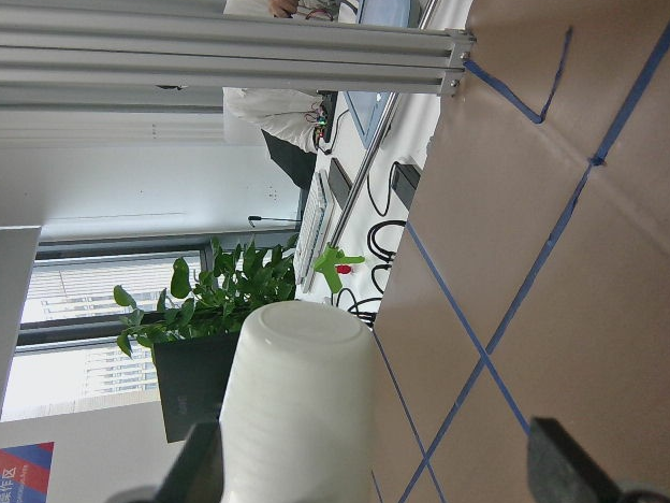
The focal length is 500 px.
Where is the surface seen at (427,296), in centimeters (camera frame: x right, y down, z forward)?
(12.5, 6.0, 67.5)

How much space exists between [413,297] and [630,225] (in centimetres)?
37.4

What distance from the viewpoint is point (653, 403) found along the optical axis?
358mm

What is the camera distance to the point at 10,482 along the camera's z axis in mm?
2308

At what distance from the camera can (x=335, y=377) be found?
196 mm

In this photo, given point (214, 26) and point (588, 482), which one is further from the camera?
point (214, 26)

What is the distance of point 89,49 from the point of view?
429 mm

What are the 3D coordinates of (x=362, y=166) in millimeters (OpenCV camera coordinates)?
(49, -152, 886)

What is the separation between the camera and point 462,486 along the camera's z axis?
62.5 centimetres

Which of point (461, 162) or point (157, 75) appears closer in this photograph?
point (157, 75)

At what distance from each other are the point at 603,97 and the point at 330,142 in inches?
36.64

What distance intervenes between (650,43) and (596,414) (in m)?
0.285

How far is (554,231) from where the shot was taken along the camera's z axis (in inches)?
17.31

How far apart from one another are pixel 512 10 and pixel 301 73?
20.9 centimetres

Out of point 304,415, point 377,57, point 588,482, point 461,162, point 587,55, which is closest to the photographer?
point 588,482

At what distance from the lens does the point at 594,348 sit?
407mm

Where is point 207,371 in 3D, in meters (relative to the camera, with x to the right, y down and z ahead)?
(-0.277, 0.261, 1.089)

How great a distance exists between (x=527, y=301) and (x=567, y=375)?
7.7 centimetres

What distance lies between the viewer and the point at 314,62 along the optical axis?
1.598 feet

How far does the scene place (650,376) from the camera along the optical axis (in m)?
0.359

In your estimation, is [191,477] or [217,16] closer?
[191,477]

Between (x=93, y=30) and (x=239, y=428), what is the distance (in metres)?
0.380

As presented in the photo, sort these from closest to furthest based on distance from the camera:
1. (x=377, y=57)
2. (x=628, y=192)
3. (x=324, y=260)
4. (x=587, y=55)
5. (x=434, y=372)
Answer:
(x=628, y=192) → (x=587, y=55) → (x=377, y=57) → (x=434, y=372) → (x=324, y=260)
